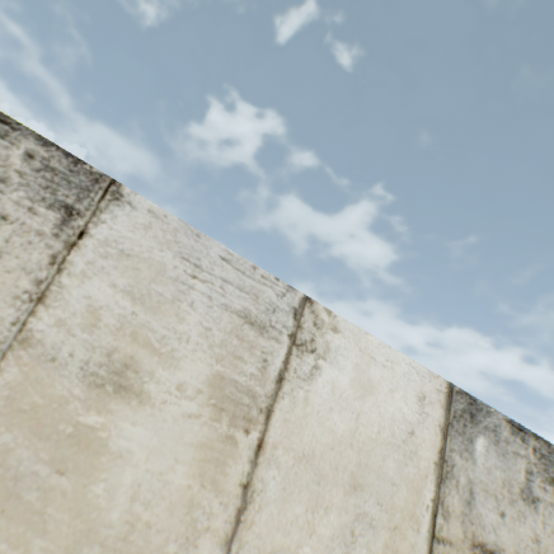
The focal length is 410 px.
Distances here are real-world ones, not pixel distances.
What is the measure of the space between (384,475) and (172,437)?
126 cm

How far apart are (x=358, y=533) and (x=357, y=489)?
20cm

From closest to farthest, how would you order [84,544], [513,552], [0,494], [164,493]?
[0,494]
[84,544]
[164,493]
[513,552]

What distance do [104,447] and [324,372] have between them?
46.5 inches

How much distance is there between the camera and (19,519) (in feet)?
4.69

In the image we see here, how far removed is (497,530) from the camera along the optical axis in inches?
109

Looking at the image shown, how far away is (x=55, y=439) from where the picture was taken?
1534 millimetres

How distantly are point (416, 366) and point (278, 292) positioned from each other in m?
1.08

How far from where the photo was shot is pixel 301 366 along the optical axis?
2226 millimetres

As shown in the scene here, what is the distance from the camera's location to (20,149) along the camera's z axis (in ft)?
5.43

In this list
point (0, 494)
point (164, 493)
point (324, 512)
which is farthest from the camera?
point (324, 512)

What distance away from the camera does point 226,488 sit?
1.87m

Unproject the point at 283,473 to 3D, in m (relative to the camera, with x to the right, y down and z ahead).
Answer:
(0.02, 0.95, 2.04)

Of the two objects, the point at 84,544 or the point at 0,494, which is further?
the point at 84,544

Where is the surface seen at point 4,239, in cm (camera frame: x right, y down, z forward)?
(-112, -15, 156)

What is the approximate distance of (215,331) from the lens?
1.99 meters

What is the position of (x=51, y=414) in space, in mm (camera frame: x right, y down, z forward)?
(-892, 542, 1541)

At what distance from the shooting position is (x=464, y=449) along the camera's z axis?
2770 mm

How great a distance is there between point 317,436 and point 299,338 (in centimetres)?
51

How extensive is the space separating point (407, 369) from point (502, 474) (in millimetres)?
1027

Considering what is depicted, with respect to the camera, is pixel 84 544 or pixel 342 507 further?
pixel 342 507

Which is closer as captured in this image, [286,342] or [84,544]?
[84,544]

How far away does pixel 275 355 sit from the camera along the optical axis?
2.15 metres
